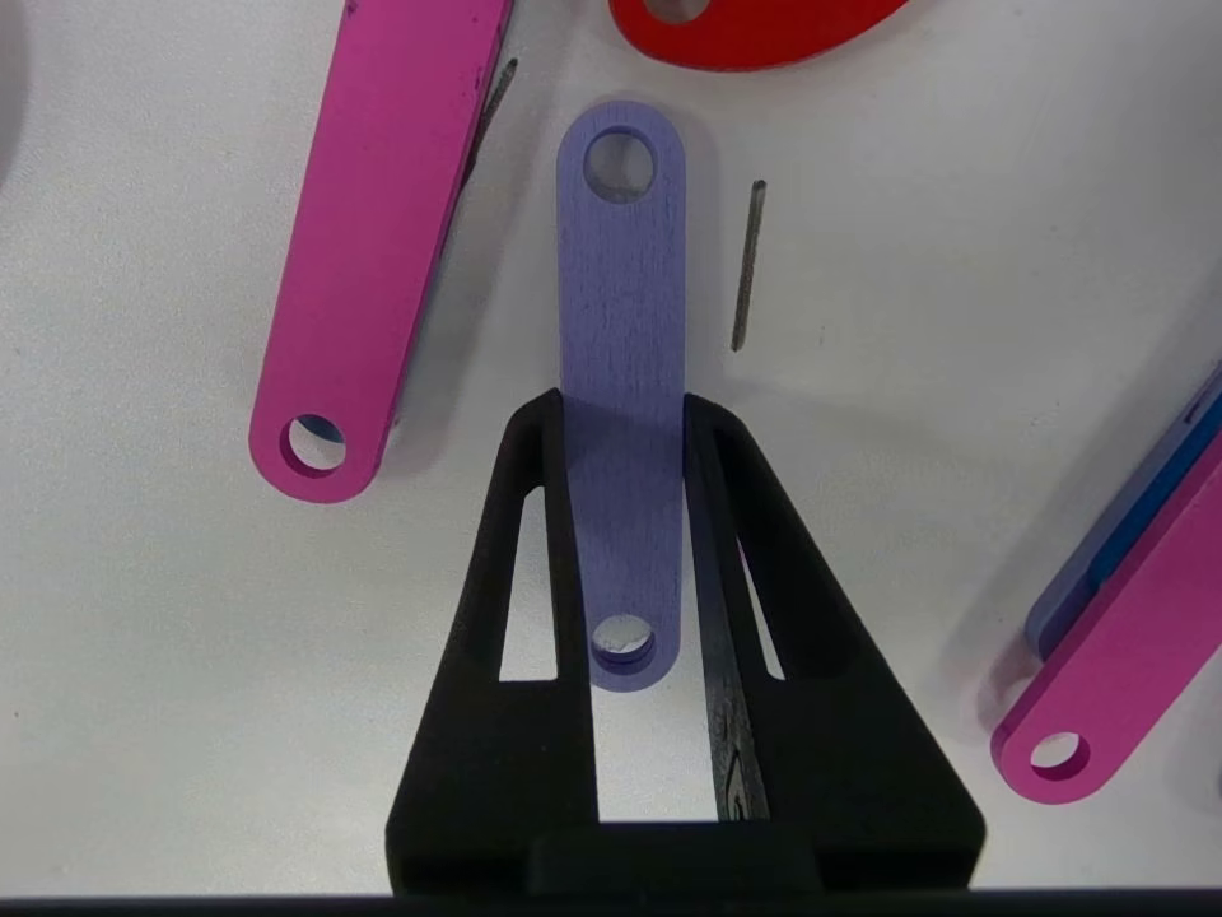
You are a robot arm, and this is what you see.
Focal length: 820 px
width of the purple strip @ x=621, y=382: 2 centimetres
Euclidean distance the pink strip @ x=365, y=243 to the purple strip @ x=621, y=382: 4 centimetres
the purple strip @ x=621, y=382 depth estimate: 12 centimetres
